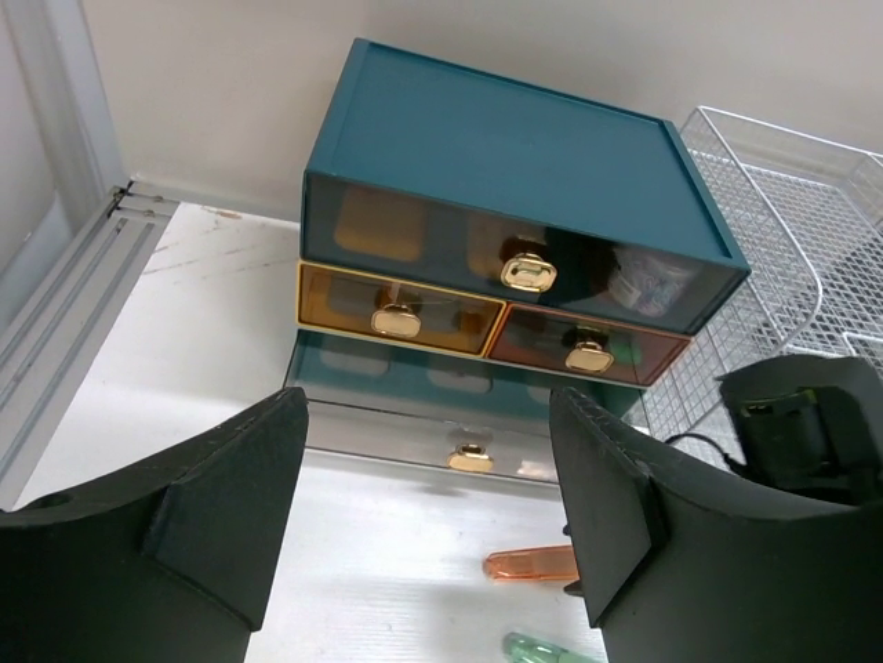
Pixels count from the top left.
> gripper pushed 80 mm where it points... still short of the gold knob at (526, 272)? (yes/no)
Yes
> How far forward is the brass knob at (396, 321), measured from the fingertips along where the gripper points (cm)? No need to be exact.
Approximately 20 cm
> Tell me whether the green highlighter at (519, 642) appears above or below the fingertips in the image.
Below
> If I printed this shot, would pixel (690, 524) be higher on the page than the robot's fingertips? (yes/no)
No
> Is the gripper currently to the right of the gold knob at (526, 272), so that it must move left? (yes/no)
No
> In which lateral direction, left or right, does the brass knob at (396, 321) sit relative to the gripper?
Left
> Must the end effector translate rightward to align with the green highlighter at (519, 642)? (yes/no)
Yes
